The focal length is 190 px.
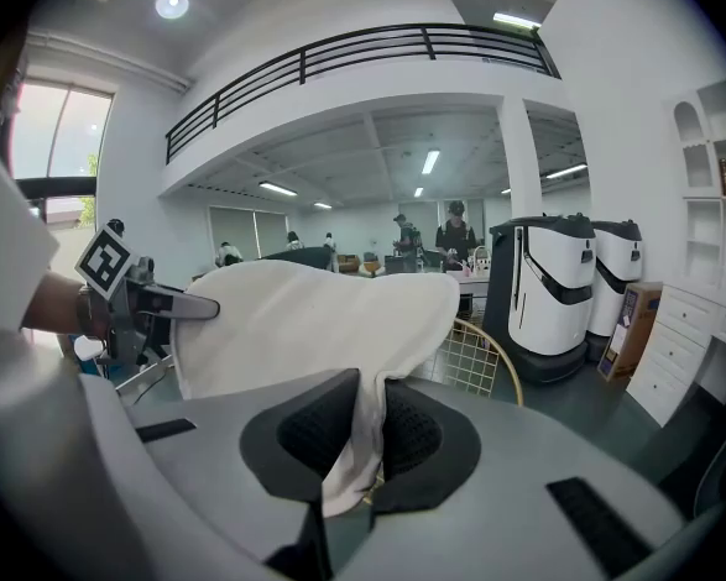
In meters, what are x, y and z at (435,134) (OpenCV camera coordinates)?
(1.171, -2.505, 2.327)

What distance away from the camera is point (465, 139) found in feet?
7.694

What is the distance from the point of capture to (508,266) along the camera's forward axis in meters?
1.108

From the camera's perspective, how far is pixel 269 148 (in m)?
2.376

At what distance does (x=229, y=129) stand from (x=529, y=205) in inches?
139.18

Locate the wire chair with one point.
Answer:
(489, 357)

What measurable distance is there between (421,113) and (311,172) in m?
2.675

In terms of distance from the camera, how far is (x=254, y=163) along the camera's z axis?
2.567 metres

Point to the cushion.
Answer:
[356,445]

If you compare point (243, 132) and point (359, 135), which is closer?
point (243, 132)

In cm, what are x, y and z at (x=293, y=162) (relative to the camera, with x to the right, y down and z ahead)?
(-137.0, -248.8, 308.7)

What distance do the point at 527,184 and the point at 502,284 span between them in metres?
1.046

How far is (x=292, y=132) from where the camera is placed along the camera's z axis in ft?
6.742

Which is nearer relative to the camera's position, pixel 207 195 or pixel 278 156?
pixel 278 156

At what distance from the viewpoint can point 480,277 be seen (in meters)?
1.846

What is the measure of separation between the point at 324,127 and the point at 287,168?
1.295 meters

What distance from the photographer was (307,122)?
5.128 ft

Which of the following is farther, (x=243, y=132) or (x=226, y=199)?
(x=226, y=199)

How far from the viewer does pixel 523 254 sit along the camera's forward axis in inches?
37.60
